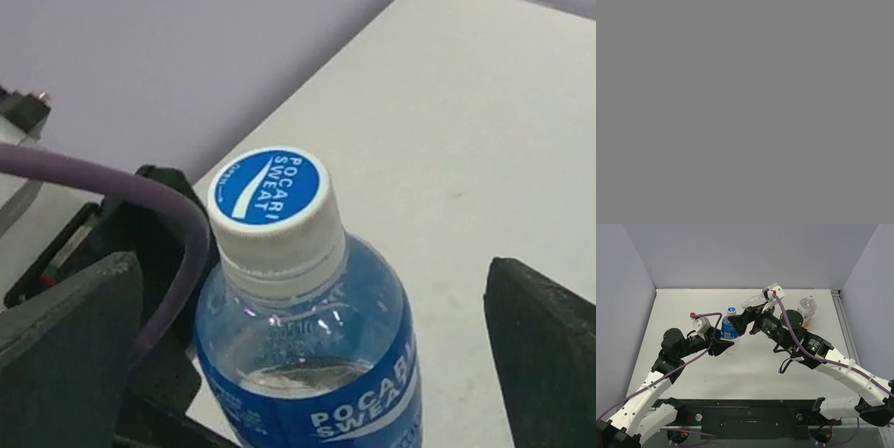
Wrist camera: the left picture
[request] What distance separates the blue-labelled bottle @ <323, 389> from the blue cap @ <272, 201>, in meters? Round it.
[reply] 0.06
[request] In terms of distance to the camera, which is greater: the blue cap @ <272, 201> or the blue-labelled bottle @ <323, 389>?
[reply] blue-labelled bottle
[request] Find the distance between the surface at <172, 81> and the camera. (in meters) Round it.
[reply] 0.74
